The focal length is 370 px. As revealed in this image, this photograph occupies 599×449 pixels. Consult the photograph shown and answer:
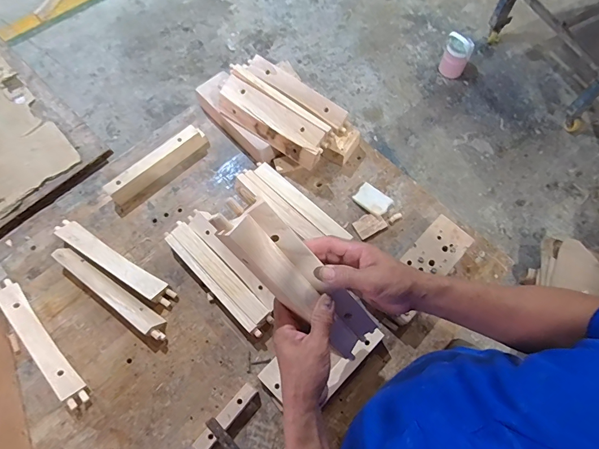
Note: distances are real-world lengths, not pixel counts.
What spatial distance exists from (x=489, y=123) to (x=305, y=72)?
38.94 inches

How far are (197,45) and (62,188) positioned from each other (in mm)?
1511

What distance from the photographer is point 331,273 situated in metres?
0.450

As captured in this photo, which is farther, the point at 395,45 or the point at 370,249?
the point at 395,45

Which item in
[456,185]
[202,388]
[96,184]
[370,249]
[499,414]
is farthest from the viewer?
[456,185]

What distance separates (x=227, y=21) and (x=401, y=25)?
3.216ft

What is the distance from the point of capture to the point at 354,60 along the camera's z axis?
199.0 cm

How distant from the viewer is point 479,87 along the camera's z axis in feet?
6.122

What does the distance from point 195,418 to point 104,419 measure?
153 mm

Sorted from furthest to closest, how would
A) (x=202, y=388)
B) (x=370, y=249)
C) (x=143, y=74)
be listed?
(x=143, y=74), (x=202, y=388), (x=370, y=249)

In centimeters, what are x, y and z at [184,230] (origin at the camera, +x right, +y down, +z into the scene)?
(-22.5, 1.3, 74.2)

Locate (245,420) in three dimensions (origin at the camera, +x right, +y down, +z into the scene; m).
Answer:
(-0.090, 0.334, 0.634)

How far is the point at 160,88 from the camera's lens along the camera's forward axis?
1.950 metres

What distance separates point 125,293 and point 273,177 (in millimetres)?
360

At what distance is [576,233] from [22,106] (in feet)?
6.606

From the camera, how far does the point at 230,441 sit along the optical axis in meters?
0.575

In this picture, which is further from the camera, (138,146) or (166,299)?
(138,146)

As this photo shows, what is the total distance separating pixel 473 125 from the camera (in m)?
1.790

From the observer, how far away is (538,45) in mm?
1972

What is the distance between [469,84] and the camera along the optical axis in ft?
6.146

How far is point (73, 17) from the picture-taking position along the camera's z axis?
6.908 feet

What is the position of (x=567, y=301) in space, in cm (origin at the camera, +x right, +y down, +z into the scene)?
(31.2, 9.0, 40.8)

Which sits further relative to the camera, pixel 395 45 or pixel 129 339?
pixel 395 45
